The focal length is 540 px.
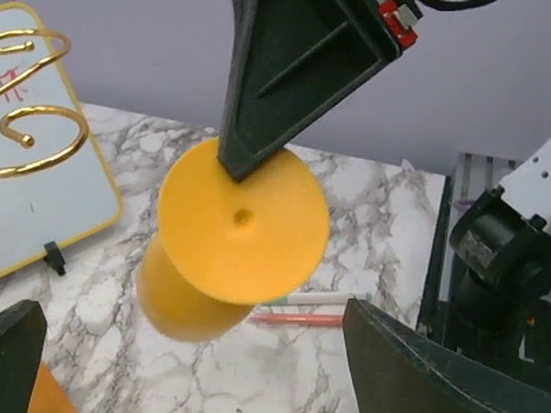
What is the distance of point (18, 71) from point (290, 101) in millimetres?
488

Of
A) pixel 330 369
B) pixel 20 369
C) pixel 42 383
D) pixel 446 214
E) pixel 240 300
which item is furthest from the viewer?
pixel 446 214

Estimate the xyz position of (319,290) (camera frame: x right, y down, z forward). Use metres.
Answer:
(0.049, 0.096, 0.616)

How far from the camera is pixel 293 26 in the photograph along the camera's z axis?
237mm

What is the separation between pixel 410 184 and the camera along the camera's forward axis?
2.562 feet

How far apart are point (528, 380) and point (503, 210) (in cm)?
17.0

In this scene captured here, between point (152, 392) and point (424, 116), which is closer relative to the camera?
point (152, 392)

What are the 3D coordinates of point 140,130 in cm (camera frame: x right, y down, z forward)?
(-21.9, -12.2, 86.4)

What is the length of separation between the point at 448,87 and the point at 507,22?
0.346 ft

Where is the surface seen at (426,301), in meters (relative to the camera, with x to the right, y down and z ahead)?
(0.164, 0.106, 0.609)

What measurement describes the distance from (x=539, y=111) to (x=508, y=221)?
13.54 inches

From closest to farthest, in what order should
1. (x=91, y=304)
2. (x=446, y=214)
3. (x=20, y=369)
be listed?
(x=20, y=369)
(x=91, y=304)
(x=446, y=214)

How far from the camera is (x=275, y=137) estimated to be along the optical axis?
234mm

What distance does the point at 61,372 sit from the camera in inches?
20.07

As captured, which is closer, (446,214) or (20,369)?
(20,369)

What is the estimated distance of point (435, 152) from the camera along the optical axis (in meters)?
0.844

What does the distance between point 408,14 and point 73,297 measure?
48.8 cm

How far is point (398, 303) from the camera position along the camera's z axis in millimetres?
608

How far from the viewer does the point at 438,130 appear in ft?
2.701

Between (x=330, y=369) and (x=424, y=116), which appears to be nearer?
(x=330, y=369)

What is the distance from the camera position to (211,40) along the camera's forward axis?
2.735 feet

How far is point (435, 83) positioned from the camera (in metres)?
0.781
